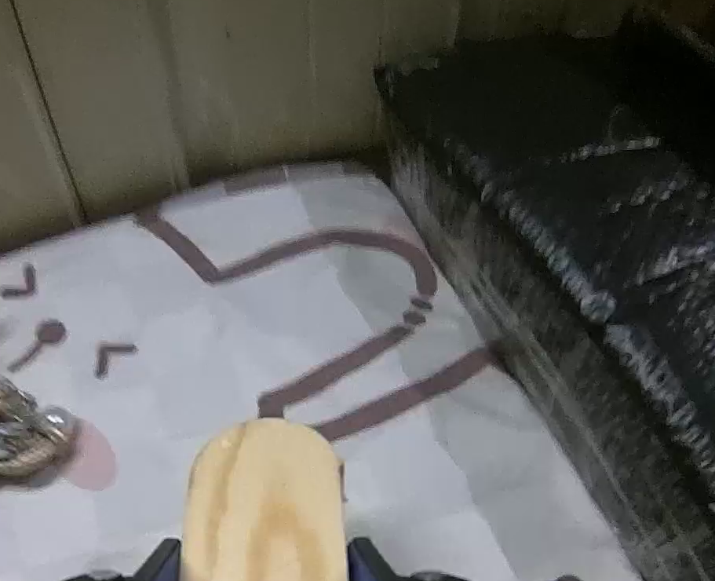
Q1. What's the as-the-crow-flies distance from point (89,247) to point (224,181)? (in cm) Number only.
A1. 9.2

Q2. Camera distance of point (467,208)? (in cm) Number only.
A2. 27.9

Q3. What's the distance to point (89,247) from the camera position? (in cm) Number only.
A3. 31.6

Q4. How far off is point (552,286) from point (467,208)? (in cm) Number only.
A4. 6.1

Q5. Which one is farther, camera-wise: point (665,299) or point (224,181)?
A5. point (224,181)

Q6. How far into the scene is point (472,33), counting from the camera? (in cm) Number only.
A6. 35.9

